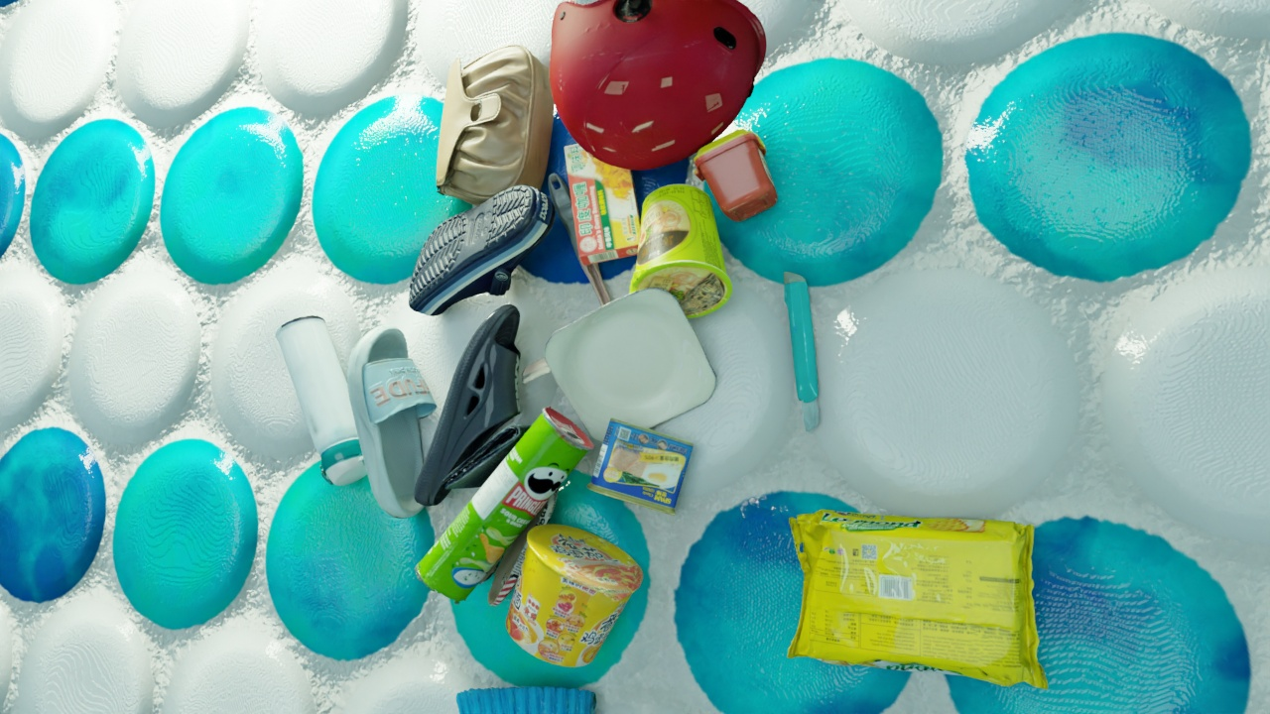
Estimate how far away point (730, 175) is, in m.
0.98
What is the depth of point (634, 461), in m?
0.99
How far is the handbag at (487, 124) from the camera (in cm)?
114.1
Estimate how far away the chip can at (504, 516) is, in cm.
101.7
